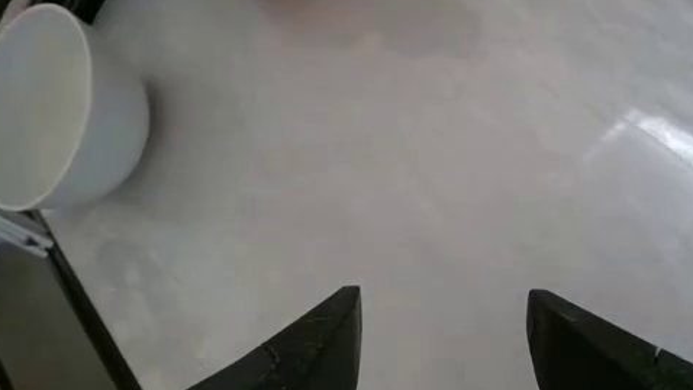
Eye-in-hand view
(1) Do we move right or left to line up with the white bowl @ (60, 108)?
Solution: Left.
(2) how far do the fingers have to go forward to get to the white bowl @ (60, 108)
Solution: ~30.2 cm.
